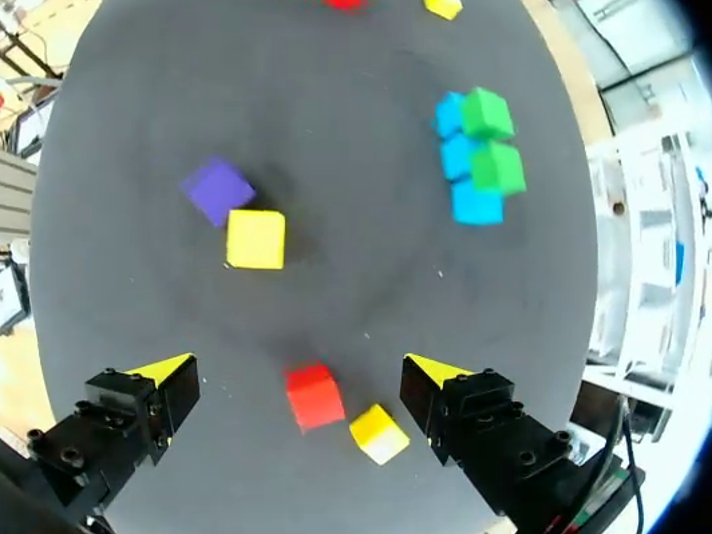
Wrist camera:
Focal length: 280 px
Depth reading at the red cube at (x=316, y=396)?
It's about 6.2 inches away.
So how far away from us is the yellow cube at (x=378, y=434) in this picture?
6.9 inches or so.
Depth estimate for the spot at (x=105, y=216), please.
5.6 inches, roughly.
Pick the nearer of the spot at (x=435, y=479) and the spot at (x=367, y=390).
The spot at (x=367, y=390) is closer to the camera.
The spot at (x=457, y=407) nearer to the lens than the spot at (x=105, y=86)?
Yes
